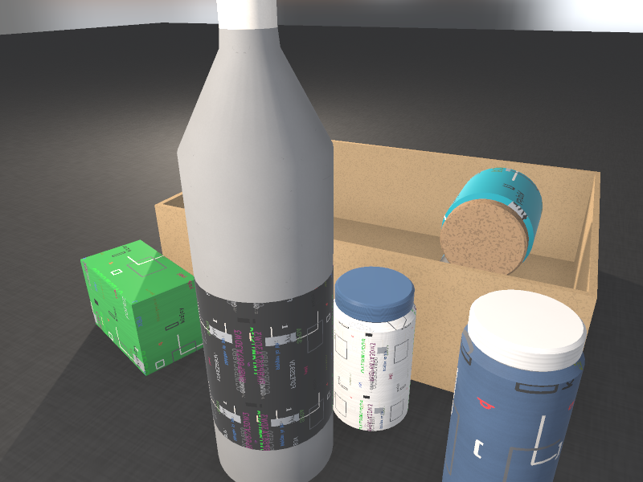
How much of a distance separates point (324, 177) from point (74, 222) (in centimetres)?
62.2

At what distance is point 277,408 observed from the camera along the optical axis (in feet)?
1.055

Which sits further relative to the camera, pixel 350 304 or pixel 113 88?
pixel 113 88

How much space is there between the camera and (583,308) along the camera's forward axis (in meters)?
0.360

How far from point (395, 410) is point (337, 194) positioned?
1.373 feet

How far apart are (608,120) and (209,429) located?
1338 millimetres

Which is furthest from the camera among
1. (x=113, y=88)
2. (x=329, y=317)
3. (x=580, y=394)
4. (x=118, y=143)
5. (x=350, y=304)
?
(x=113, y=88)

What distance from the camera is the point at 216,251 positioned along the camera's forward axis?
27.8 centimetres

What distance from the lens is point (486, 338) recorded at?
27.3 cm

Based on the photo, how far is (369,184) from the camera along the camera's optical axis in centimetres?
72.8

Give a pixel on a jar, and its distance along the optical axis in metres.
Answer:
[373, 347], 0.360 metres

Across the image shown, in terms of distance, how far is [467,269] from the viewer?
0.389 metres

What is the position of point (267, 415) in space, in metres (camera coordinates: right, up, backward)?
(-0.034, -0.111, -0.323)

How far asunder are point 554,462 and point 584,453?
105 mm

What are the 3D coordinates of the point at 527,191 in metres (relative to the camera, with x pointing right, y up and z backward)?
(0.200, 0.048, -0.496)

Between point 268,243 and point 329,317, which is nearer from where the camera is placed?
point 268,243

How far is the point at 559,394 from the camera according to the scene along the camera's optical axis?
26.8 cm

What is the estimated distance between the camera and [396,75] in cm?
209.8

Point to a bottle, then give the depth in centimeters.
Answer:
[262, 252], 27.3 centimeters

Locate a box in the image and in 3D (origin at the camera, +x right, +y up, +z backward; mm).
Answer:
(144, 304), at (-151, -55, -437)
